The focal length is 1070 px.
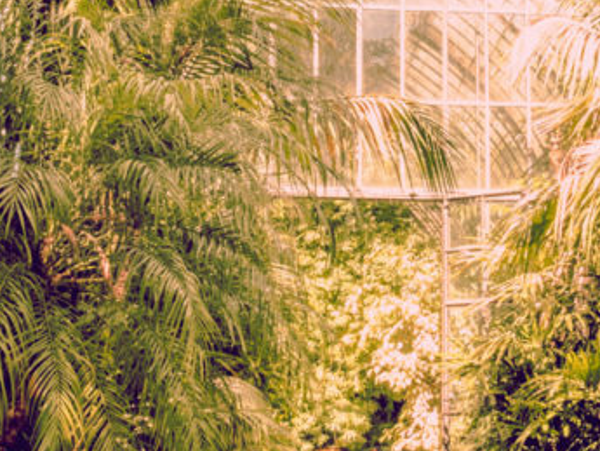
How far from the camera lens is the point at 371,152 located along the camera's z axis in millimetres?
4587

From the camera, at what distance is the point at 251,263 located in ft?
13.2

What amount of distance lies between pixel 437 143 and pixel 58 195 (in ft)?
5.76

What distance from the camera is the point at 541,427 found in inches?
243

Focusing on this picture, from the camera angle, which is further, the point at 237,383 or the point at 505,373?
the point at 505,373

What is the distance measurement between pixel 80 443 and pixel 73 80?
1230 millimetres

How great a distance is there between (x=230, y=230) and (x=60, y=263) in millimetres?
634

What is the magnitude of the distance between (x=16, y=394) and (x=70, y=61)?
115 cm

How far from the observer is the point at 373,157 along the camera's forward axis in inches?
184

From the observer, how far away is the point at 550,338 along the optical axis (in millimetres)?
6450

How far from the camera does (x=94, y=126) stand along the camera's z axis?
371cm

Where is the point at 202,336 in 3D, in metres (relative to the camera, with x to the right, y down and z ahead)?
(-0.33, 0.38, 3.73)

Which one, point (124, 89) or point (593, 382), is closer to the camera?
point (124, 89)

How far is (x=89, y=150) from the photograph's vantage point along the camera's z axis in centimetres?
375

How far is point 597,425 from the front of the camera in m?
6.25

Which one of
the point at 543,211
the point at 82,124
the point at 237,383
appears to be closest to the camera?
the point at 82,124

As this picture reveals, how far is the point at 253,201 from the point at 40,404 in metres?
0.98

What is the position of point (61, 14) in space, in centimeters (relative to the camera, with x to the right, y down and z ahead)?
(-83, -74, 388)

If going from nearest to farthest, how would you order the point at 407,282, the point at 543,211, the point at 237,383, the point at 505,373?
the point at 237,383
the point at 543,211
the point at 505,373
the point at 407,282

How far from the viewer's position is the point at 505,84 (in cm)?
934

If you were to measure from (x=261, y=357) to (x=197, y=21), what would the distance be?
142cm

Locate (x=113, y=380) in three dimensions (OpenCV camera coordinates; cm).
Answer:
(-63, 53, 377)

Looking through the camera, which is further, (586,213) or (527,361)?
(527,361)
